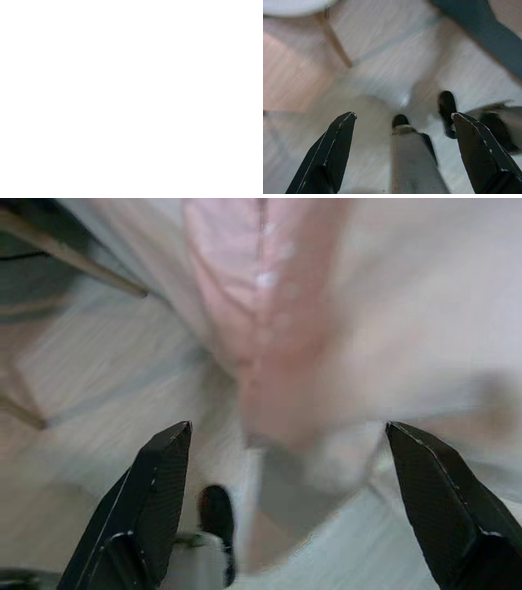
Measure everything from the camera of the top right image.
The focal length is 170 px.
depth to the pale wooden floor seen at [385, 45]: 0.616 m.
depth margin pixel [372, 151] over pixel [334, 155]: 0.571 m.
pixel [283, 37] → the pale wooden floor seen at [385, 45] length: 0.353 m.
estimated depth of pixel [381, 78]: 0.629 m.
